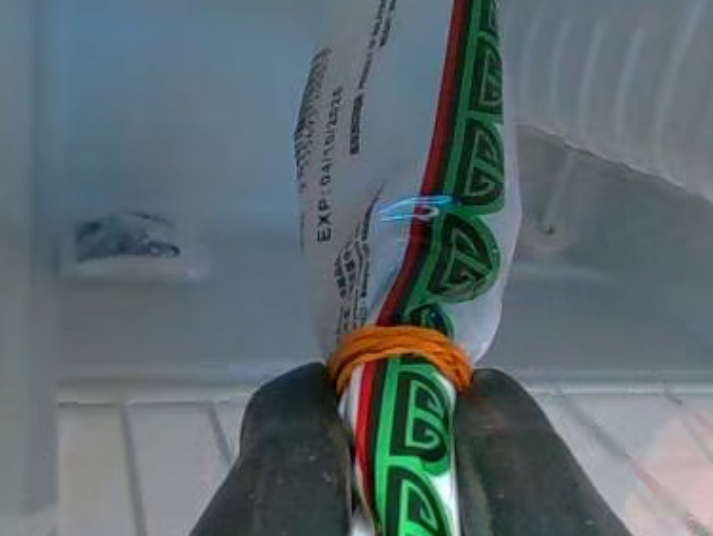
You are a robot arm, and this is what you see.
Query: Measure how far the slim plastic packet near (413, 238) and pixel (316, 491) are from each other.
Result: 0.040m
Query: Along the viewing direction, how far away is the slim plastic packet near (413, 238)?
Result: 0.097m
Query: the camera and pixel (542, 52) more than 0.14m apart?
Result: yes
Query: Is distance camera to pixel (373, 156) smaller than 0.2m?
Result: yes
Query: Which is the more faraway one, pixel (415, 187) or pixel (443, 438)?
Result: pixel (415, 187)
